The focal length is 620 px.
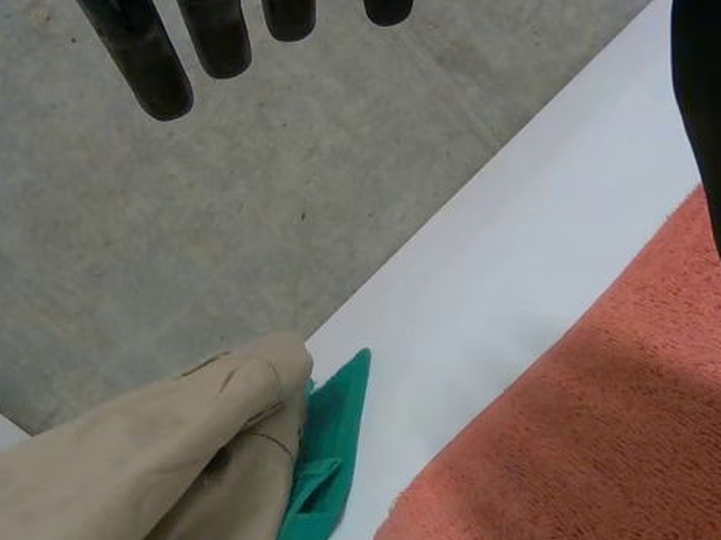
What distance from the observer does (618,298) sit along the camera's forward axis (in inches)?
10.88

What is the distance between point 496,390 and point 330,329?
35.4 cm

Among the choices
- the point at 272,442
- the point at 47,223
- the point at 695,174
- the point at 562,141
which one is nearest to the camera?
the point at 695,174

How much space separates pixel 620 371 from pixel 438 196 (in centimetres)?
45.6

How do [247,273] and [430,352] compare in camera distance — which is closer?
[430,352]

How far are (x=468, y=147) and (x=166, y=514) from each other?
494 millimetres

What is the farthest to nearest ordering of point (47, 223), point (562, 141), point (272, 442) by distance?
point (47, 223) → point (562, 141) → point (272, 442)

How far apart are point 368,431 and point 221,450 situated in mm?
91

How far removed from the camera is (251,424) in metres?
0.365

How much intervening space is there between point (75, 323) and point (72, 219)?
0.107 metres

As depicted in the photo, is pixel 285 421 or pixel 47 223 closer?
pixel 285 421

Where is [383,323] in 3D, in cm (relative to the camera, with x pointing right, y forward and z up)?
(2.0, 52.0, -4.5)

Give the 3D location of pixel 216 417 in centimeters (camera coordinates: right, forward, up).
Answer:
(-7.5, 33.2, -7.7)

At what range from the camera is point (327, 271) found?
679 millimetres

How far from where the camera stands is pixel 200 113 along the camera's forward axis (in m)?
0.629

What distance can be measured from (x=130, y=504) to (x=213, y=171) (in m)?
0.424

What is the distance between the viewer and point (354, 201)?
0.668 m

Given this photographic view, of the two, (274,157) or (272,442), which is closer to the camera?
(272,442)

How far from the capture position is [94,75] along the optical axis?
0.610 metres

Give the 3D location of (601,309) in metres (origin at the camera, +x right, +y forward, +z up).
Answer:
(0.113, 0.280, -0.018)

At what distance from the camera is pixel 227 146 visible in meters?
0.639

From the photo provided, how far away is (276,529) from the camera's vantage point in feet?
1.095

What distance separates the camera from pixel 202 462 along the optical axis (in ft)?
1.025
